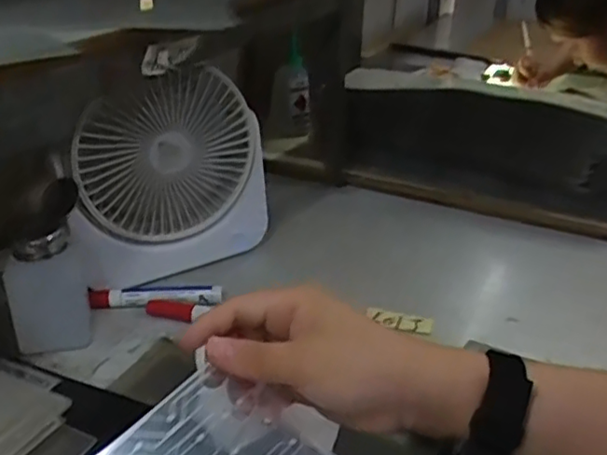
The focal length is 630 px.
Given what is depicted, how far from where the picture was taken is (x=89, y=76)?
379 millimetres

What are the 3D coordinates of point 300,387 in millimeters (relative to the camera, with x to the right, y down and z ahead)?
(-2, 91, 362)

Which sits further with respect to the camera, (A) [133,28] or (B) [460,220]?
(B) [460,220]

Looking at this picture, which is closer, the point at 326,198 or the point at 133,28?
the point at 133,28

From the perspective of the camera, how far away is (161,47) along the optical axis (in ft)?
1.374

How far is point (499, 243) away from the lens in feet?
2.204

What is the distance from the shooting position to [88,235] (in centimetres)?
54.7

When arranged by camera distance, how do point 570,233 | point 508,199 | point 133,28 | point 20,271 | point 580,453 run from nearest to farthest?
1. point 580,453
2. point 133,28
3. point 20,271
4. point 570,233
5. point 508,199

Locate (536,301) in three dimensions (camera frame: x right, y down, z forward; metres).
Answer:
(0.218, 0.069, 0.593)

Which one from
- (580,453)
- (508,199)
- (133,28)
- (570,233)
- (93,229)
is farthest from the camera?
(508,199)

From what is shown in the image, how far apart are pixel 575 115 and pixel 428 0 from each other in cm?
80.6

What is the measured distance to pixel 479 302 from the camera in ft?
1.946

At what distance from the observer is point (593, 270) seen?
24.56 inches

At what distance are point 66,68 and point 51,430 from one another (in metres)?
0.238

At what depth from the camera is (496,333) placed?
0.566 m

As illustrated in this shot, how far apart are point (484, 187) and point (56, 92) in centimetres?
56.5

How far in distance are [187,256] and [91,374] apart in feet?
0.488

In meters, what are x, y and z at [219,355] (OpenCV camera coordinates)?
(-0.047, 0.072, 0.357)

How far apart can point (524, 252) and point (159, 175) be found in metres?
0.370

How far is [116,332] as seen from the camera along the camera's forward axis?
0.537 metres

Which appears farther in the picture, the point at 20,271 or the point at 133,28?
the point at 20,271

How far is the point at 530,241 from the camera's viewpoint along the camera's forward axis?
67.0 cm

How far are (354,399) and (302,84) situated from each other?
62.9 cm
